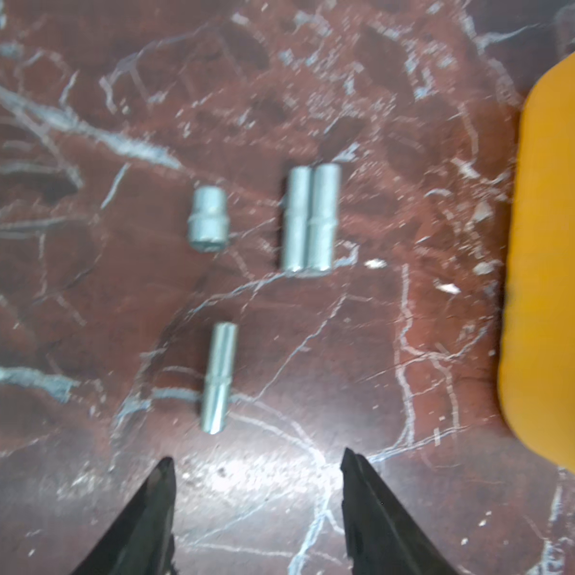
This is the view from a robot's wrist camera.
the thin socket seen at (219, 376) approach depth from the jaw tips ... 4.9 cm
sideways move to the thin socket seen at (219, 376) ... 1.9 cm to the left
